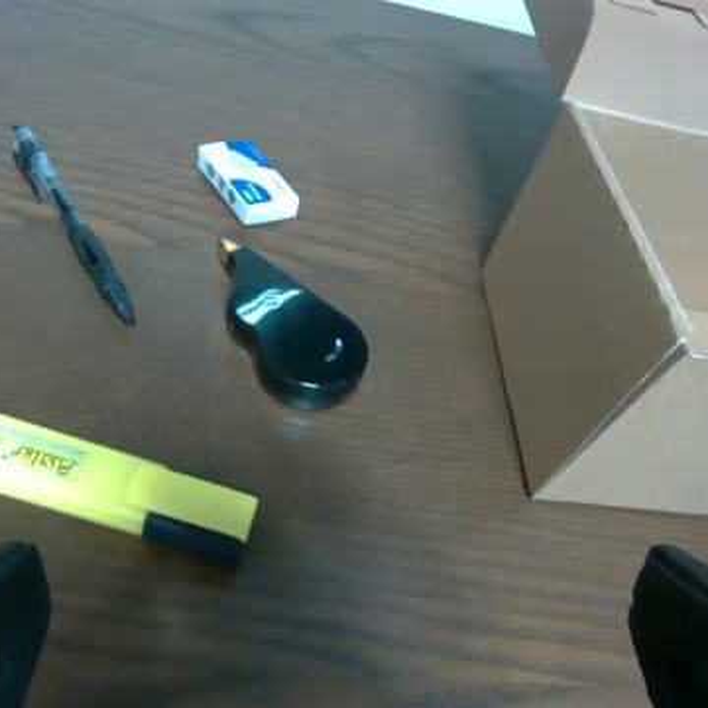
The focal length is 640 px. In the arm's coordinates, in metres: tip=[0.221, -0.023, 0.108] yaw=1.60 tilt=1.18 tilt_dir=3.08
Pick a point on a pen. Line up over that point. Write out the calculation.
Pen: pixel (30, 158)
Going straight down, the gripper lands: below the picture
Offset right in the picture ≈ -0.127 m
Offset up in the picture ≈ 0.234 m
Picture right, in the arm's axes = (cos(yaw), sin(yaw)) = (cos(1.60), sin(1.60)) = (-0.029, 1.000)
Picture up, in the arm's axes = (-sin(yaw), cos(yaw)) = (-1.000, -0.029)
Move = offset right × picture right + offset up × picture up = -0.127 × (-0.029, 1.000) + 0.234 × (-1.000, -0.029) = (-0.230, -0.134) m
Goal = tip + move = (0.221, -0.023) + (-0.230, -0.134) = (-0.009, -0.157) m
Distance to move = √((-0.230)² + (-0.134)²) = 0.266 m
Lined up to begin with (within 0.02 m)? 0.266 ≥ 0.02, so no
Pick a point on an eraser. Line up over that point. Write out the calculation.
Eraser: pixel (262, 199)
Going straight down, the gripper lands: below the picture
Offset right in the picture ≈ -0.014 m
Offset up in the picture ≈ 0.225 m
Picture right, in the arm's axes = (cos(yaw), sin(yaw)) = (cos(1.60), sin(1.60)) = (-0.029, 1.000)
Picture up, in the arm's axes = (-sin(yaw), cos(yaw)) = (-1.000, -0.029)
Move = offset right × picture right + offset up × picture up = -0.014 × (-0.029, 1.000) + 0.225 × (-1.000, -0.029) = (-0.225, -0.021) m
Goal = tip + move = (0.221, -0.023) + (-0.225, -0.021) = (-0.004, -0.044) m
Distance to move = √((-0.225)² + (-0.021)²) = 0.226 m
Lined up to begin with (within 0.02 m)? 0.226 ≥ 0.02, so no
